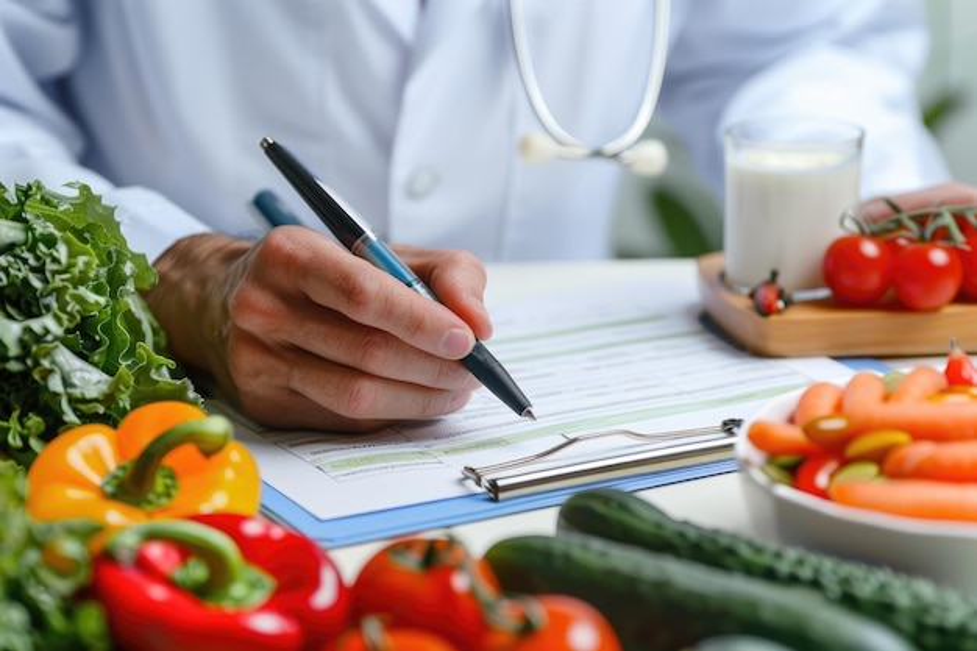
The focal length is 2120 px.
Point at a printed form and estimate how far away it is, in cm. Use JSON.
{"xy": [565, 392], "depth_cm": 81.6}
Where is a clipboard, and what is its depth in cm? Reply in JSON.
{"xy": [458, 509], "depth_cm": 69.9}
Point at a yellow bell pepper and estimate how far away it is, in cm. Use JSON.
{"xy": [144, 470], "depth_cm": 62.2}
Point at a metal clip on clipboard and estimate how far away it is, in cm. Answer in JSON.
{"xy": [606, 466], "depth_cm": 72.0}
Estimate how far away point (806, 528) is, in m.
0.625
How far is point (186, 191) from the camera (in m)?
1.050
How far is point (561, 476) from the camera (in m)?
0.713
